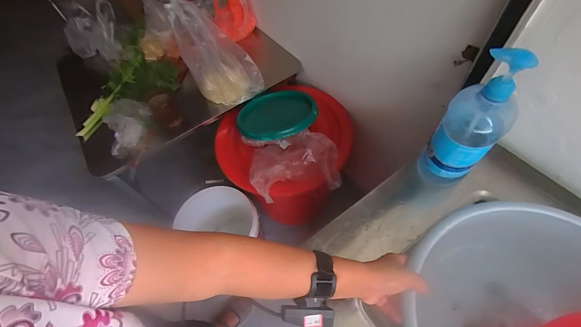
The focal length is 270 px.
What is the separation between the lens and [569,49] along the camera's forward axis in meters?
0.41

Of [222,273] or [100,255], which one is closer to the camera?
[100,255]

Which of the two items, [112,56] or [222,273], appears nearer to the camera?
[222,273]

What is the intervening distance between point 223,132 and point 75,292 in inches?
35.71

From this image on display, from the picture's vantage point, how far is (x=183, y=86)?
111.1cm

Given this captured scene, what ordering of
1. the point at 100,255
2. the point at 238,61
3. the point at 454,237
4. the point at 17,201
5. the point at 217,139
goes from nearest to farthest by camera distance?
the point at 17,201 → the point at 100,255 → the point at 454,237 → the point at 238,61 → the point at 217,139

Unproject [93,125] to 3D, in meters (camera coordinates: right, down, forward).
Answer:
(-0.746, -0.144, 1.016)

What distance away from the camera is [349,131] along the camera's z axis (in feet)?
3.27

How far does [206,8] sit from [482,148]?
4.365 feet

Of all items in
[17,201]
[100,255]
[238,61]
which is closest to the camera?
[17,201]

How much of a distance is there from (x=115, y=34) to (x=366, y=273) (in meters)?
1.50

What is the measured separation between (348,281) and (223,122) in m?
0.84

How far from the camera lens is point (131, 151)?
0.96m

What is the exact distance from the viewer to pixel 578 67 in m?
0.42

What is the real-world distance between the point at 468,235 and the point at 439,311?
149 mm

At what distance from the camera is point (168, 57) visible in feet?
3.94

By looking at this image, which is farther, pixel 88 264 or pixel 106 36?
pixel 106 36

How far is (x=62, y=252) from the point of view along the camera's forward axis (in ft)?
0.63

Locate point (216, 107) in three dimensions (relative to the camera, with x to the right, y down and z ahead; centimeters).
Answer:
(-29.3, -22.1, 106.8)

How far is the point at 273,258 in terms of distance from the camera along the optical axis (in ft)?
1.10

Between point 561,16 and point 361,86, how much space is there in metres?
0.68

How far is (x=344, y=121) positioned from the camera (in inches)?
39.67

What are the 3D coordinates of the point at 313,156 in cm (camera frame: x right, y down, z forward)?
(6.8, -2.2, 79.3)
